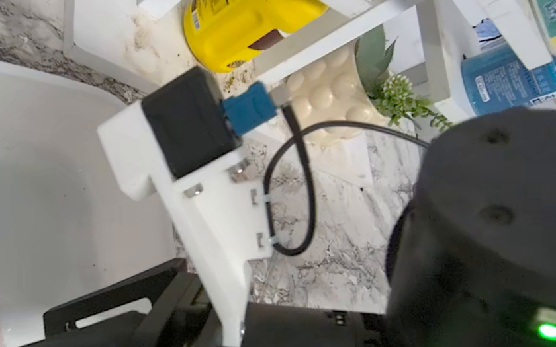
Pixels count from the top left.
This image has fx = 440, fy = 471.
Seen from the camera, the surface at <88, 330> lies at a depth of 14.1 centimetres.
The range from the camera to the surface at <498, 67> is 52.3 centimetres.
The depth of the surface at <100, 6> exceeds that of the surface at <143, 123> by 18.5 centimetres.
From the lens, the surface at <287, 337> is about 15.5 centimetres away.
The range from the camera to the surface at <159, 132> is 15.2 centimetres.
Seen from the camera, the surface at <331, 102> lies at a depth of 51.9 centimetres.
